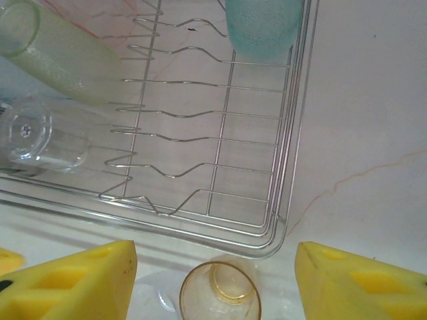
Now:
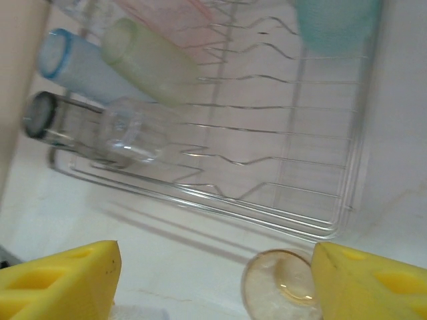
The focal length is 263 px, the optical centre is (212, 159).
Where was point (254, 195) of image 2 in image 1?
[187, 203]
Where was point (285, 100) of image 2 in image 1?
[216, 104]
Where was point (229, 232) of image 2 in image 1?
[162, 242]
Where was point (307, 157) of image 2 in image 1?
[238, 162]
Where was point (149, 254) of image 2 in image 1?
hidden
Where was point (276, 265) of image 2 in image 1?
[211, 269]
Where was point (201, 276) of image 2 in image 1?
[134, 291]
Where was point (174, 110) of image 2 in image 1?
[95, 109]
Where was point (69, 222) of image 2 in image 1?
out of view
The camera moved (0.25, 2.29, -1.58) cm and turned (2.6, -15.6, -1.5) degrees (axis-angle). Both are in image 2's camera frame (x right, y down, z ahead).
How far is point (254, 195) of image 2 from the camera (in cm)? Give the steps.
Match in image 1: (187, 203)
Lens distortion: small
Corrected for the turn = (187, 203) rotated by (-2.6, 15.6, 1.5) degrees = (258, 216)
Parallax in y = 216 - 195 = 21 px
Pixels from centre = 216 - 159 = 57 px
Depth = (focal length * move down - pixels from centre * move ahead) / parallax = (263 * 2.29 - 57 * (-1.58)) / 21 = (602.27 - (-90.06)) / 21 = 692.33 / 21 = 33.0 cm
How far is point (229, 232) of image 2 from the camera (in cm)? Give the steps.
Match in image 1: (162, 242)
Lens distortion: small
Corrected for the turn = (162, 242) rotated by (-2.6, 15.6, 1.5) degrees = (232, 254)
Parallax in y = 254 - 232 = 22 px
Pixels from centre = 254 - 159 = 95 px
Depth = (focal length * move down - pixels from centre * move ahead) / parallax = (263 * 2.29 - 95 * (-1.58)) / 22 = (602.27 - (-150.1)) / 22 = 752.37 / 22 = 34.2 cm
